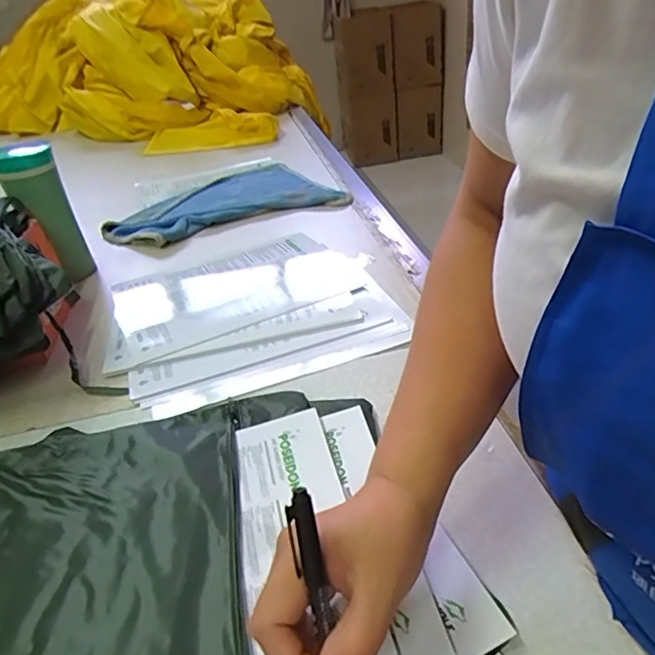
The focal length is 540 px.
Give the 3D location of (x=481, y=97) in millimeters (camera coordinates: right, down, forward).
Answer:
(83, -124, 291)

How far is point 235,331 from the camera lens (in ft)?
1.992

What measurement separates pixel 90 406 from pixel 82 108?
61.43 inches

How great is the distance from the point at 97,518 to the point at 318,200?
2.276 feet

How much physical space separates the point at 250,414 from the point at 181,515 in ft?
0.347

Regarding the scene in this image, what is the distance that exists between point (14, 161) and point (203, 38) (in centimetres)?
147.9

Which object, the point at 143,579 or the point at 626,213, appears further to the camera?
the point at 143,579

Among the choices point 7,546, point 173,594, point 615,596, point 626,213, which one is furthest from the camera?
point 7,546

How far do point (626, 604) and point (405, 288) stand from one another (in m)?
0.423

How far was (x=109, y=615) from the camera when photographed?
0.327 meters

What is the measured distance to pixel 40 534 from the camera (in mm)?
378

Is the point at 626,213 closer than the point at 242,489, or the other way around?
the point at 626,213

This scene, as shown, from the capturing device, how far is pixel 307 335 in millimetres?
594

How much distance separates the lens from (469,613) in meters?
0.319

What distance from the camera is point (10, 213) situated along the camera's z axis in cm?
65.4

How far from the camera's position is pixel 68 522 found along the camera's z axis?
38.6 centimetres

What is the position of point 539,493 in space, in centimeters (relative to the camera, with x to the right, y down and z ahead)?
(15.5, 12.1, 39.3)

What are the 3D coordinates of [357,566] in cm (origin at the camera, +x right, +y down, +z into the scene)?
(1.5, 11.7, 26.3)

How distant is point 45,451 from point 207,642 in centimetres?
23.3

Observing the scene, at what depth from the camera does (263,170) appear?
114.8 cm

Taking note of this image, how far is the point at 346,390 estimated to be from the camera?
512 mm

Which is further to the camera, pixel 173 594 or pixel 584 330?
pixel 173 594

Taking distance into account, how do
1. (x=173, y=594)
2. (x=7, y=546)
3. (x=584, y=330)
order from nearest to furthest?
(x=584, y=330), (x=173, y=594), (x=7, y=546)
